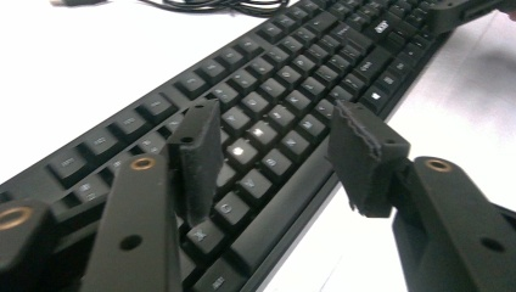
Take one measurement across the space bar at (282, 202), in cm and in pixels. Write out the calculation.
Physical span ≈ 1.6 cm
Edges: (275, 196), (297, 215)
Apparent span = √((297 - 275)² + (215 - 196)²) = 29 px
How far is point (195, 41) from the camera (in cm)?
23.0
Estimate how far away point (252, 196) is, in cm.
14.4
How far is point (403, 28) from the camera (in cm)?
25.4
